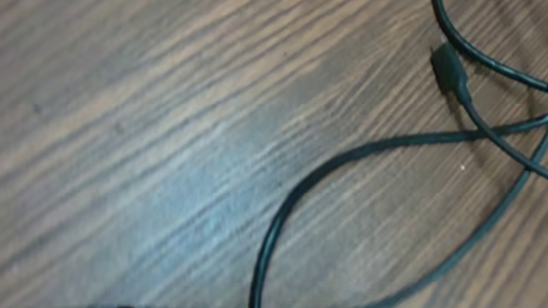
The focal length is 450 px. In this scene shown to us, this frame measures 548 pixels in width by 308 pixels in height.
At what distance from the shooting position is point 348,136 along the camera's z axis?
21.7 centimetres

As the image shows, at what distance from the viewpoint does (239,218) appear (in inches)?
7.93

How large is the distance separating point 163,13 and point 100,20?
2.8 cm

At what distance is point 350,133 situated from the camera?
8.55 inches

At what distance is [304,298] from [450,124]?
4.48 inches

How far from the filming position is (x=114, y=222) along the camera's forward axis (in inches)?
7.78

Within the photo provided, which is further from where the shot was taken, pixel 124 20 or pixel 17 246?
pixel 124 20

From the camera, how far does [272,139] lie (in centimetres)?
21.4

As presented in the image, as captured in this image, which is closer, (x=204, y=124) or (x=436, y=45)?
(x=204, y=124)

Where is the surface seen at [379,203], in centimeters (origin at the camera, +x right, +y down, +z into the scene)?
(5.0, 2.3, 20.8)

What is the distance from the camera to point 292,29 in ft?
0.76

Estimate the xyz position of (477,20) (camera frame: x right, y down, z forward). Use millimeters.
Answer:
(114, -75, 243)

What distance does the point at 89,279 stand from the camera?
0.623 feet

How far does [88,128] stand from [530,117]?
219mm

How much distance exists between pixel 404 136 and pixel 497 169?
5.2 cm

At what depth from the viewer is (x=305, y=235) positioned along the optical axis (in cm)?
20.1

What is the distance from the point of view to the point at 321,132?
0.22m

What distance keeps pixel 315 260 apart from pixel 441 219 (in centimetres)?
6.4

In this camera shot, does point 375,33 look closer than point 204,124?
No

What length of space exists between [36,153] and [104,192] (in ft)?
0.11

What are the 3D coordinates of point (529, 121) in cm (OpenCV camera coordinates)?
(13.3, -1.7, 22.0)
